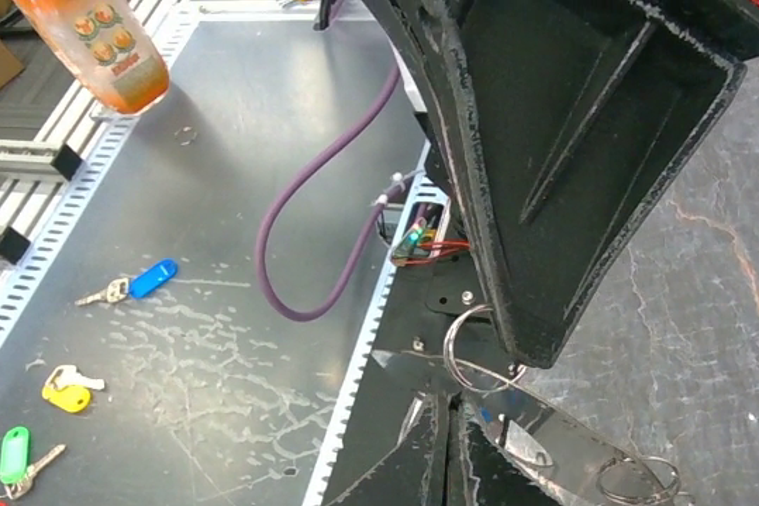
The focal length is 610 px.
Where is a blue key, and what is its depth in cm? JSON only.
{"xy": [162, 272], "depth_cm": 54.6}
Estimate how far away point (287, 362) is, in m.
0.485
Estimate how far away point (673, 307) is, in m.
0.453
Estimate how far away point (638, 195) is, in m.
0.140
